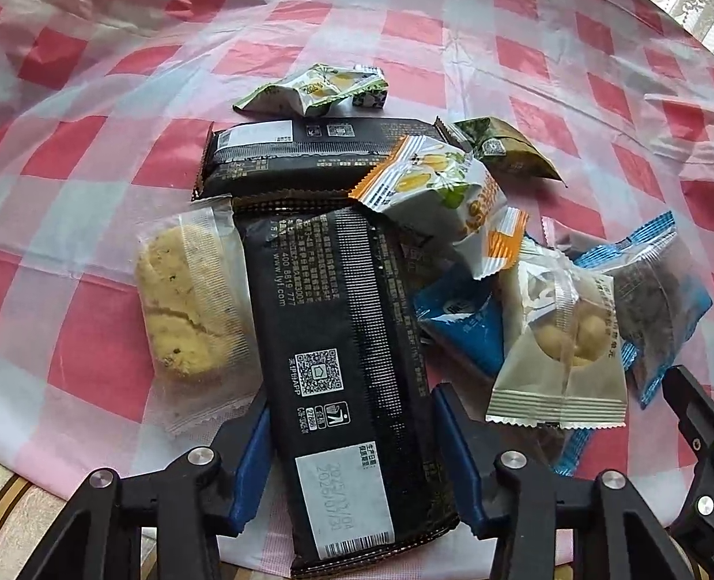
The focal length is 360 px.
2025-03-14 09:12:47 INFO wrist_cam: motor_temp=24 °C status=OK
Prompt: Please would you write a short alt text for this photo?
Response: A black gripper reaches towards a pile of wrapped snacks on a checked tablecloth.

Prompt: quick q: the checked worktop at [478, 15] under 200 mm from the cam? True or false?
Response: false

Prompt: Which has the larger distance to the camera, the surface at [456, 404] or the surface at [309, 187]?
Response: Depth comparison of the surface at [456, 404] and the surface at [309, 187]: the farther is the surface at [309, 187].

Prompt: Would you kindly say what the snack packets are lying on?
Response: A red and white checked cloth

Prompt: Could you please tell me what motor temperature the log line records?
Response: The log line records a motor temperature of 24 °C.

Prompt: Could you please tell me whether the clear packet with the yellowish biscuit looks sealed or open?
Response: The clear packet looks sealed, with the biscuit still inside.

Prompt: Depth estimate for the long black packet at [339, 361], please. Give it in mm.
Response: From the look of it, the long black packet at [339, 361] is 106 mm from the camera.

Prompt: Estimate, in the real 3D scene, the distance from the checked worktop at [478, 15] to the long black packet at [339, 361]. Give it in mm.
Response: The actual distance between the checked worktop at [478, 15] and the long black packet at [339, 361] is close to 381 mm.

